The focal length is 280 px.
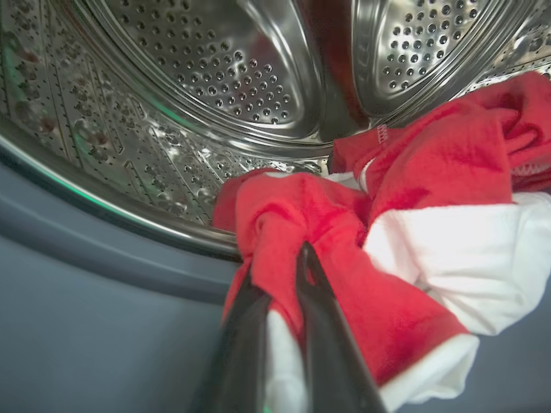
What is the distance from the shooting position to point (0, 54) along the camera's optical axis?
240 millimetres

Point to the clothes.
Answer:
(415, 189)

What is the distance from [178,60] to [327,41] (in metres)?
0.178

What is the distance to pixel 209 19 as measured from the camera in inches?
12.65

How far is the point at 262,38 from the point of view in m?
0.333

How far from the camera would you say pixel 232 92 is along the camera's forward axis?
36.1 cm

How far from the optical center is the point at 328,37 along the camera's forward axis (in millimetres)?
325

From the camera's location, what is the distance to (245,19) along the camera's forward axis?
32.1 centimetres

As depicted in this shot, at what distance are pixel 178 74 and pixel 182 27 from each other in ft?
0.168

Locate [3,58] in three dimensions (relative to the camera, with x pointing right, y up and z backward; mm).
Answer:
(-227, 125, -239)

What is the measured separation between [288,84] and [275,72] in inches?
0.85

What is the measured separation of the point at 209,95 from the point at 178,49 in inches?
2.32

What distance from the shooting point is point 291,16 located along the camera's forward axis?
1.031ft

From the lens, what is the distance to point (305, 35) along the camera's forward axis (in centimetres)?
32.8

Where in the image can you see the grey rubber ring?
(71,299)

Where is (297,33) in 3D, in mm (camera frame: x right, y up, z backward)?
(26, 200, -327)
